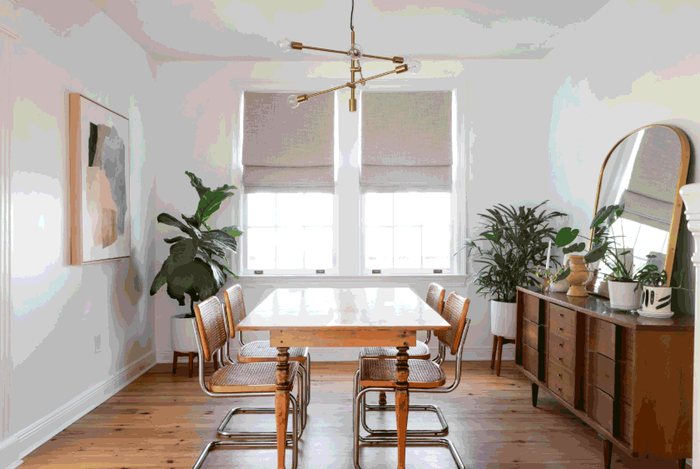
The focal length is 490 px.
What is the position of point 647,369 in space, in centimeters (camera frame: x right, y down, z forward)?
(146, 66, 240)

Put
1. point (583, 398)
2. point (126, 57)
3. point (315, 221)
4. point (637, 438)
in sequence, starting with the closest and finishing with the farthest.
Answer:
point (637, 438), point (583, 398), point (126, 57), point (315, 221)

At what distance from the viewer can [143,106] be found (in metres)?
4.78

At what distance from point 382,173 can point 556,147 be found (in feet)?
5.67

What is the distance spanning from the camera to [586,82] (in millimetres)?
4157

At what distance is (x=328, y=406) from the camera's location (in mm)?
3729

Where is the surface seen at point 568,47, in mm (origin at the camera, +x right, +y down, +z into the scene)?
(1996, -1708, 4450)

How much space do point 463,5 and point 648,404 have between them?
3015 mm

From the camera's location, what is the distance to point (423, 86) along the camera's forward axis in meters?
5.08

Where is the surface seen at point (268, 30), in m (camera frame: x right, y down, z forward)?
(-0.71, -1.78, 4.29)

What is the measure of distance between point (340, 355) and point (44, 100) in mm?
3410

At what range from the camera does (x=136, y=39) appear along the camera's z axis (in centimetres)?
452

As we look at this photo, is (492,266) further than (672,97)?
Yes

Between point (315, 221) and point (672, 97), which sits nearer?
point (672, 97)

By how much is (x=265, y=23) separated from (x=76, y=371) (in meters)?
3.08

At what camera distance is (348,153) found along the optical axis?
16.8 ft

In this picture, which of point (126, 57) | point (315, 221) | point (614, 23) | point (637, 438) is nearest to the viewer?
point (637, 438)

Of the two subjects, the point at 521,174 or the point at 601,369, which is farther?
the point at 521,174

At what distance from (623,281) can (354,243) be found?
280cm

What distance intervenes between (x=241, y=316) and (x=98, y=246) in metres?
1.26

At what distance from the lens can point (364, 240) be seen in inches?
205

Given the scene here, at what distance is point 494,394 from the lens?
13.2 ft

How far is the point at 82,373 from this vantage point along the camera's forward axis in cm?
361
